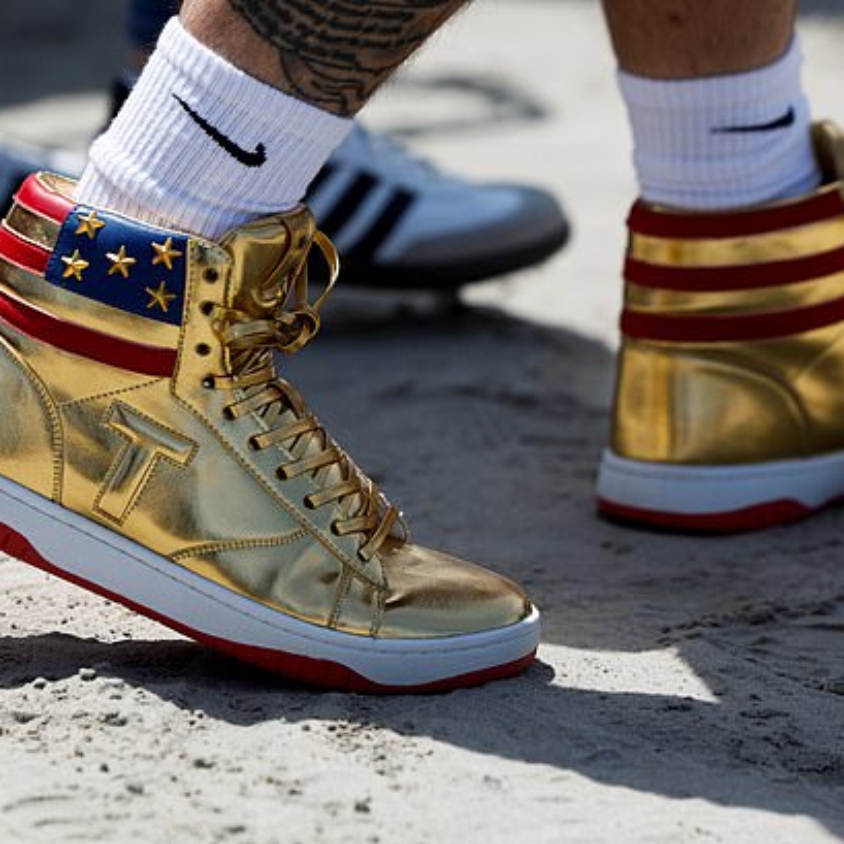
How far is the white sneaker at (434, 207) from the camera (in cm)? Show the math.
Opposite edges: (320, 169), (557, 252)
Actual size across the line of sight ≈ 14.4 cm
Size in the image = √((557 − 320)² + (252 − 169)²) = 251 px
Focal length ≈ 4140 px
Distance from the camera = focal length × actual size ÷ size in the image = 4140 × 14.4 ÷ 251 = 237.5 cm
